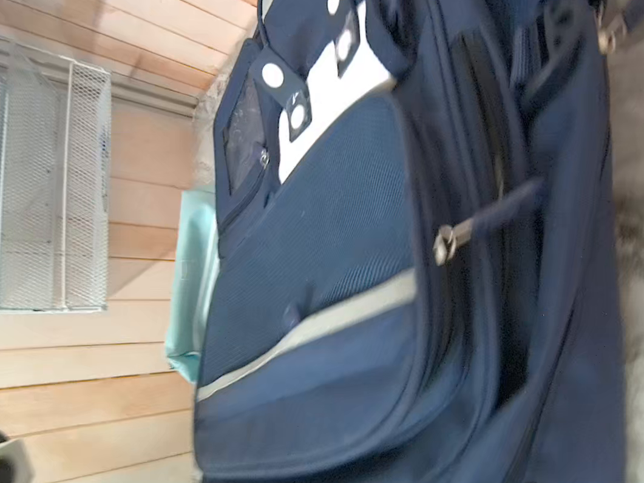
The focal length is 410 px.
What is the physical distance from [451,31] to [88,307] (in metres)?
0.638

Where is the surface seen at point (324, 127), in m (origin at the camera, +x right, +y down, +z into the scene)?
(0.003, -0.066, 0.263)

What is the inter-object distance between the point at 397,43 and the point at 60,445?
0.731 m

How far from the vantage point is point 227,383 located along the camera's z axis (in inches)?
10.75

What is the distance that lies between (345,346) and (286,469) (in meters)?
0.070

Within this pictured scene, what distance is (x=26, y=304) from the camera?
23.99 inches

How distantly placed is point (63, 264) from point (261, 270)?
49.4 cm

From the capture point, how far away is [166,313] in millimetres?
766

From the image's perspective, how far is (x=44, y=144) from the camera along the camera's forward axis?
63.9cm

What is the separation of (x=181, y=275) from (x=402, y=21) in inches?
16.56

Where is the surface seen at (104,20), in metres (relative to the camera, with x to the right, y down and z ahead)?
(-0.291, -0.279, 0.625)

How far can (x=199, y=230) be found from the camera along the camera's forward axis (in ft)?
1.788

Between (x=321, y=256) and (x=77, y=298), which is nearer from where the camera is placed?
(x=321, y=256)

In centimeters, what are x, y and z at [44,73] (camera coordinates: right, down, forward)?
(-38.5, -21.9, 65.3)

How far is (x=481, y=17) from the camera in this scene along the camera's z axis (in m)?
0.174

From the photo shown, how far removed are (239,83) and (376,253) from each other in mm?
295

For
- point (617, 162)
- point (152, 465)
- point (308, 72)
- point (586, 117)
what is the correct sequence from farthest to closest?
point (152, 465), point (308, 72), point (617, 162), point (586, 117)

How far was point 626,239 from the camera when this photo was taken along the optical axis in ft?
0.547

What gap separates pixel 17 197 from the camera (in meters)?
0.616

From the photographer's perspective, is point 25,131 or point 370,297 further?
point 25,131

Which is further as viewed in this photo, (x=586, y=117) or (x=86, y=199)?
(x=86, y=199)

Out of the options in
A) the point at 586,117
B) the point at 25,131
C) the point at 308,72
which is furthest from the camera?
the point at 25,131

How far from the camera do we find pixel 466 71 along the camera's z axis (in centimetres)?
17.0
